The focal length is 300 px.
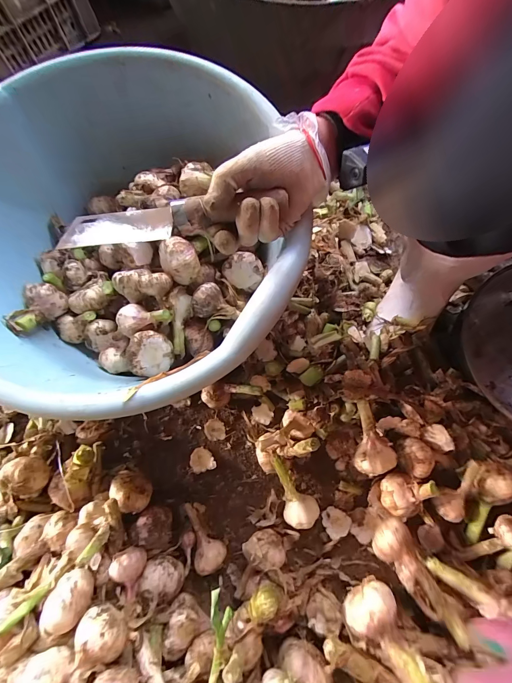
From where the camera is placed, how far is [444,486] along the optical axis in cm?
45.7

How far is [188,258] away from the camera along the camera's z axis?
0.398m

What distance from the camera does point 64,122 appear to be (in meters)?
0.439

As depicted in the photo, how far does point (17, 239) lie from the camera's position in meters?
0.479

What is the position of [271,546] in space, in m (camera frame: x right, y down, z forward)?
(0.021, 0.280, 0.410)

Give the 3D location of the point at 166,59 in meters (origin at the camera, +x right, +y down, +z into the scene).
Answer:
(-0.112, -0.354, 0.384)

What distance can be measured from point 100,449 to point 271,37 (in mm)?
734

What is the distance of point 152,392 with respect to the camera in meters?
0.286

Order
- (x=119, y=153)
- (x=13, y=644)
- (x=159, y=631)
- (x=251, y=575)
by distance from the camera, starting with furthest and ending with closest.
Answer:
(x=119, y=153), (x=251, y=575), (x=159, y=631), (x=13, y=644)

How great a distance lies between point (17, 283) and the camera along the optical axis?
0.492m

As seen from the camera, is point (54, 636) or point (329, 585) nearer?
point (54, 636)

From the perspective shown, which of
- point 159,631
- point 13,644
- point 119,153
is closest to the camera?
point 13,644

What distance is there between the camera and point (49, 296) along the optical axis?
43.3 cm

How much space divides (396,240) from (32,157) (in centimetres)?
65.8

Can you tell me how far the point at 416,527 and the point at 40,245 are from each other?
74.4 centimetres

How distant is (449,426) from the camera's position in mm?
462

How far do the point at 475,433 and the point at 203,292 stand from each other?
0.458m

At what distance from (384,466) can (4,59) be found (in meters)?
1.294

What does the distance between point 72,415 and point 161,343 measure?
14.5 centimetres

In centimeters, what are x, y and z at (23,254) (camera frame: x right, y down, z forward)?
(-37.7, -14.0, 49.0)

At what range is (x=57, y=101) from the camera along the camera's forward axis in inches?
16.28

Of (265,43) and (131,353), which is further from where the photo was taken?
(265,43)
